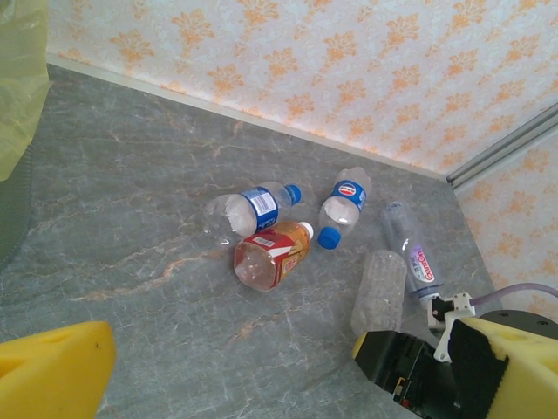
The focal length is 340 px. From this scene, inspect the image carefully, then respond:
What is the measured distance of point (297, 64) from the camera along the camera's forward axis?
549mm

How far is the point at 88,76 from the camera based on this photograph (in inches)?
18.62

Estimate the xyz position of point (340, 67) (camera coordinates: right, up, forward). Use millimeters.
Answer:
(108, 235, 562)

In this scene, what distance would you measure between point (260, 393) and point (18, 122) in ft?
1.113

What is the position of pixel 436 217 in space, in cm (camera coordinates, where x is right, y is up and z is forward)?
(33.9, -1.6, 71.7)

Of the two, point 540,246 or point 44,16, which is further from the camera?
point 540,246

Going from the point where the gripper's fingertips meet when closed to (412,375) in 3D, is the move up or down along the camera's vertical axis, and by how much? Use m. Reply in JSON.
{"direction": "down", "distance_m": 0.129}

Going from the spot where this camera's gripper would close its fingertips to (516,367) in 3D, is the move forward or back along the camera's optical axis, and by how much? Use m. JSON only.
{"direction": "back", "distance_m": 0.026}

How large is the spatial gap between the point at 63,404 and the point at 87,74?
0.514 m

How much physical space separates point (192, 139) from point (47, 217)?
0.723 feet

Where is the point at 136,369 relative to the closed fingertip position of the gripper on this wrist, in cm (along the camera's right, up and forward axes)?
(-13.5, -11.9, 23.6)

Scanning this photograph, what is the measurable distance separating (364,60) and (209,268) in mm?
411

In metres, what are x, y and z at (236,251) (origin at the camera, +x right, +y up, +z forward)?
(-0.045, -0.049, 0.409)

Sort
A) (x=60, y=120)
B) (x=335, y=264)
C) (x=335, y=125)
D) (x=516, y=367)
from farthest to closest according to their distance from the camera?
(x=335, y=125) → (x=335, y=264) → (x=60, y=120) → (x=516, y=367)

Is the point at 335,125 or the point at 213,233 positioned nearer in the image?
the point at 213,233

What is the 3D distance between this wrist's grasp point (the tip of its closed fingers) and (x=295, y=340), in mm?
355

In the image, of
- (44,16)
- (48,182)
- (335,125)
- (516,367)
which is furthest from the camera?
(335,125)

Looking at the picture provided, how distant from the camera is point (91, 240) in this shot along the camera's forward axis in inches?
14.51

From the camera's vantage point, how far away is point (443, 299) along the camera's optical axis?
1.267ft

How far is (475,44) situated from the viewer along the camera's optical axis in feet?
1.808

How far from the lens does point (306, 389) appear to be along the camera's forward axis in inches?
15.75

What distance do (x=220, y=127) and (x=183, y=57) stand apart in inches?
4.53

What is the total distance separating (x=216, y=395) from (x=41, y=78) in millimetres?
321

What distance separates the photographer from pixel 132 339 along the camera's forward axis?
1.119 feet

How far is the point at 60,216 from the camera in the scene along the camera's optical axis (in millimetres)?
365

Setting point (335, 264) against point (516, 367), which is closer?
point (516, 367)

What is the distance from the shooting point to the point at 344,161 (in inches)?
26.00
